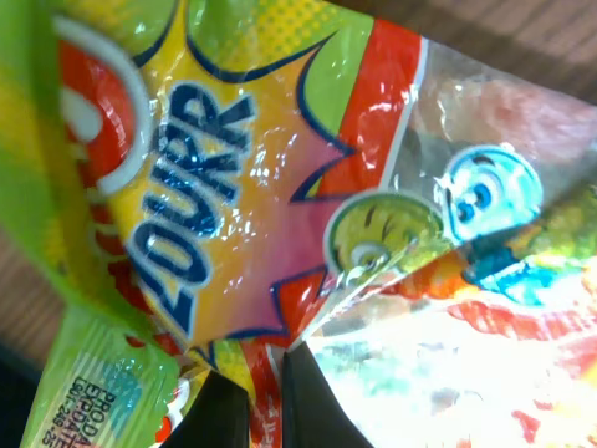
Tell me the distance between pixel [505, 187] and pixel [185, 164].
A. 102 millimeters
B. 151 millimeters
C. 69 millimeters
C.
Pixel [228, 191] — depth?
A. 20 millimeters
B. 42 millimeters
C. 87 millimeters
C.
depth from camera for pixel [499, 28]
A. 80 millimeters
B. 22 millimeters
C. 42 millimeters
A.
Depth estimate for pixel [185, 164], please.
A. 138 millimeters
B. 86 millimeters
B.
distance camera pixel [505, 187]
A. 52 millimeters
B. 90 millimeters
B.
How far from pixel [244, 378] is pixel [524, 238]?
A. 100 millimeters
B. 68 millimeters
B.
How far is pixel [279, 142] from where the picture was taken?
A. 119 millimeters
B. 85 millimeters
B.
Please tell me the depth of pixel [524, 238] as seen from the camera.
A. 94 millimeters
B. 64 millimeters
A.
